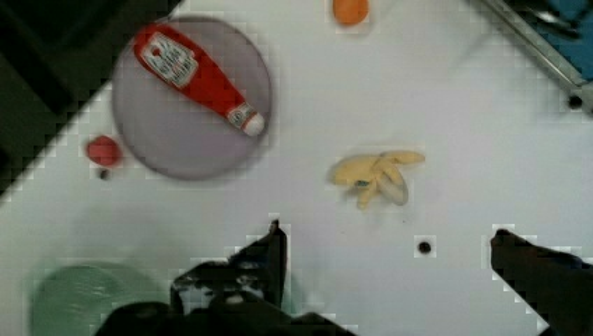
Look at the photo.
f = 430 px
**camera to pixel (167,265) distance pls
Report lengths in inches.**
23.8in.

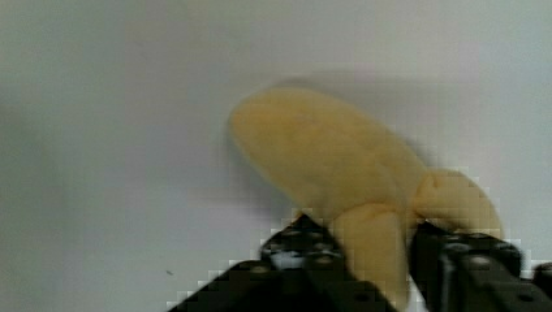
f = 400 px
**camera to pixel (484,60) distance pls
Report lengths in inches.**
6.8in.

